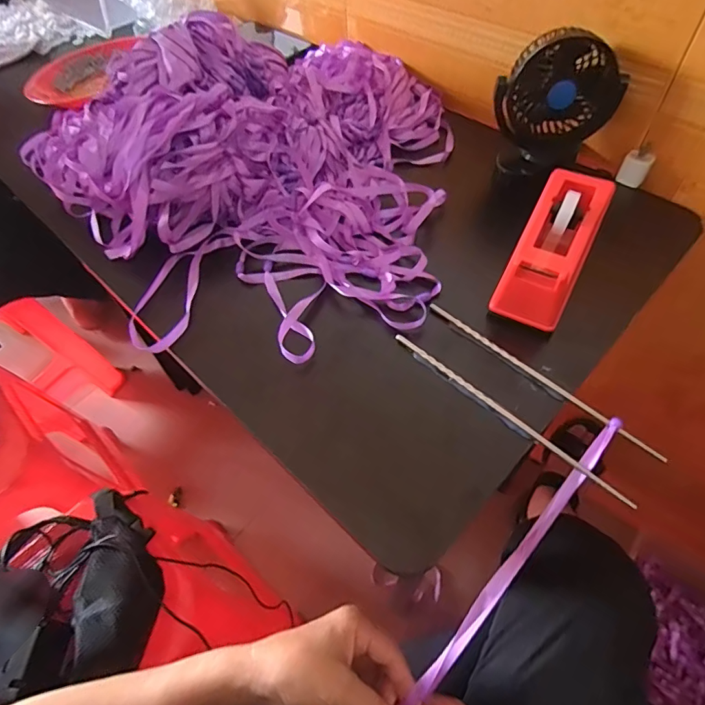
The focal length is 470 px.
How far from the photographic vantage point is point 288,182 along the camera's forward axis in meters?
0.537

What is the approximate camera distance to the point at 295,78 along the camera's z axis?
58.4 cm

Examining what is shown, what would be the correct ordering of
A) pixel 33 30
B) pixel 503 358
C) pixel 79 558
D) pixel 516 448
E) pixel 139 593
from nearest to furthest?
pixel 516 448, pixel 503 358, pixel 139 593, pixel 79 558, pixel 33 30

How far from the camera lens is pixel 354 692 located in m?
0.342

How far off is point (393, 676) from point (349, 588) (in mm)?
718

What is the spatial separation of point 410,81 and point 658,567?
0.998 meters

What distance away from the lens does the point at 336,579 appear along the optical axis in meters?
1.052

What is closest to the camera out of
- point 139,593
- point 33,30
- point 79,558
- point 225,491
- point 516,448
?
point 516,448

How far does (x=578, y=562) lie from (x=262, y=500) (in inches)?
32.79

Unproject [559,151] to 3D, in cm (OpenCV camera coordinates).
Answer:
(24.2, -23.5, 55.3)

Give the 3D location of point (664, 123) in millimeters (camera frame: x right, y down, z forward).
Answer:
(332, -244, 505)

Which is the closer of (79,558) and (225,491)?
(79,558)

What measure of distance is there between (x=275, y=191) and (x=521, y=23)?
1.133ft

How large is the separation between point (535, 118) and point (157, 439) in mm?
1212

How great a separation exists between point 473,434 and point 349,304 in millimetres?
181

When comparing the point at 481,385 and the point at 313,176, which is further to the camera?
the point at 313,176

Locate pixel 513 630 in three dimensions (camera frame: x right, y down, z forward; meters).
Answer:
(0.146, 0.252, 0.432)

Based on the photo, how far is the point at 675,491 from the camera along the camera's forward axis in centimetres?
84.1

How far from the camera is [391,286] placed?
0.465 metres

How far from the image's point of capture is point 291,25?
0.952 metres

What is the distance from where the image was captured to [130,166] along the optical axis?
463 millimetres

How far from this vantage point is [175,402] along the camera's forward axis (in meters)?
1.369

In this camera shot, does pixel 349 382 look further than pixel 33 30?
No
